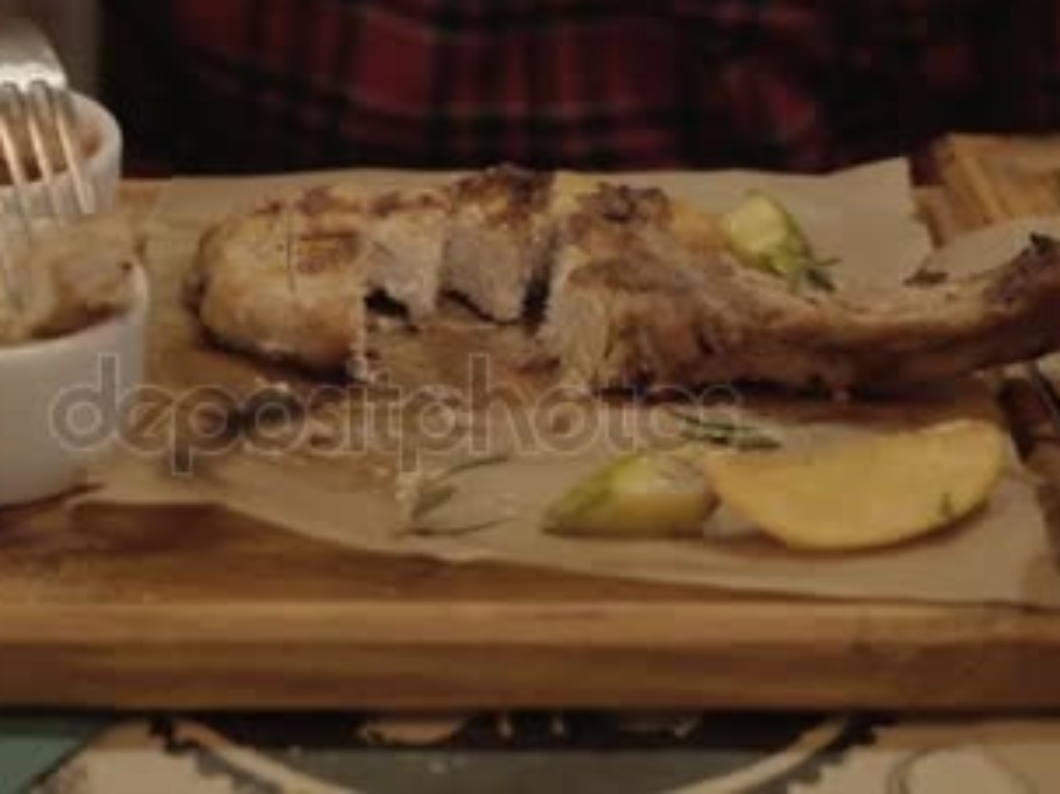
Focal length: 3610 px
what length is the yellow potato wedge seen at <865, 487>
Answer in cm. Leave out the unit.

5.7

In three-dimensional space, how far apart are the grilled meat with bone seen at <603, 288> and the yellow potato wedge seen at <865, 487>? Answer in cm. Leave out the unit.

8.8

From this vantage point, how far off is the yellow potato wedge seen at <865, 487>? Answer in cm. Leave out the unit.

71.7

